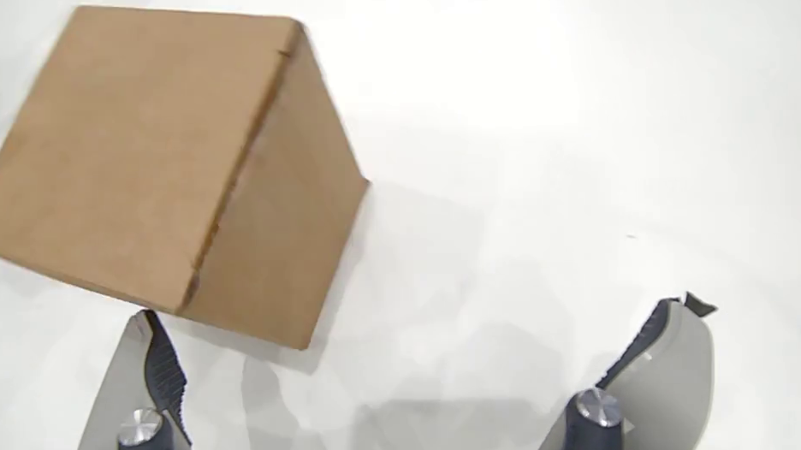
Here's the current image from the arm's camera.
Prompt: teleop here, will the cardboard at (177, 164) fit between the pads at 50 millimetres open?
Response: no

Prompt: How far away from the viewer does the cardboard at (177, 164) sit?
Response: Approximately 4.0 inches.

